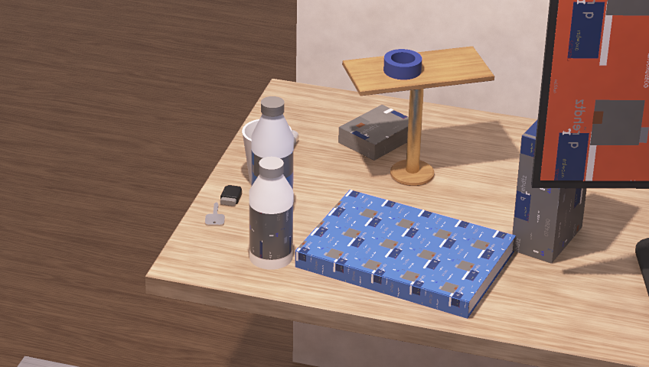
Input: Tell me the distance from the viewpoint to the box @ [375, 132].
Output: Approximately 8ft
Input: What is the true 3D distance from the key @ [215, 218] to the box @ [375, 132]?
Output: Approximately 1ft
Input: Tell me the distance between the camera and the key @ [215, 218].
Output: Approximately 7ft
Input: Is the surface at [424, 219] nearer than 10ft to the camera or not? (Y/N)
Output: Y
